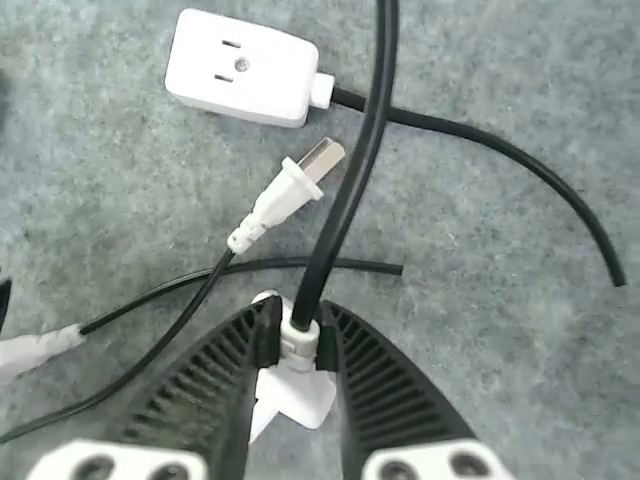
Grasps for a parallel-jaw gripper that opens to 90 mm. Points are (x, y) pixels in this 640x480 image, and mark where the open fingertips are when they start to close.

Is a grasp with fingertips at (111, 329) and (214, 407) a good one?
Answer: No

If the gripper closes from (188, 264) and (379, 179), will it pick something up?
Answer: Yes

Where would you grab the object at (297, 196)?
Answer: [[218, 174], [321, 268]]

